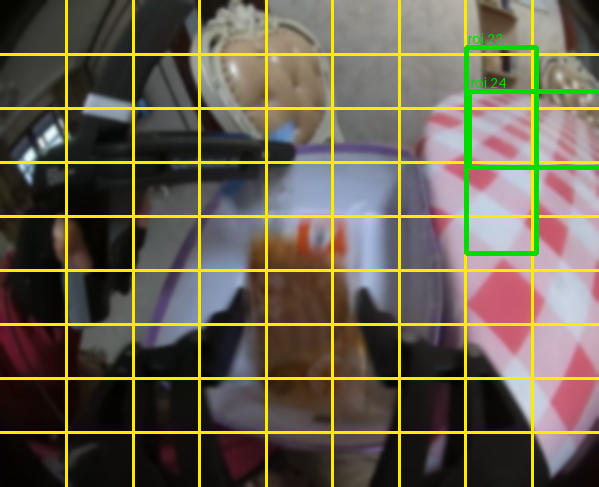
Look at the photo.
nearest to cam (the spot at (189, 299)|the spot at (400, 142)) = spot at (189, 299)
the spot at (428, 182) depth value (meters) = 0.20
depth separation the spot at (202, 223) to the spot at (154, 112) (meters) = 1.45
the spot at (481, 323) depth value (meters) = 0.10
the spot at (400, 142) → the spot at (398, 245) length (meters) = 0.95
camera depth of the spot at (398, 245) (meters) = 0.29
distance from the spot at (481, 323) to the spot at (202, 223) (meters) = 0.28
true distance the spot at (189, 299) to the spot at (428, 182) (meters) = 0.28
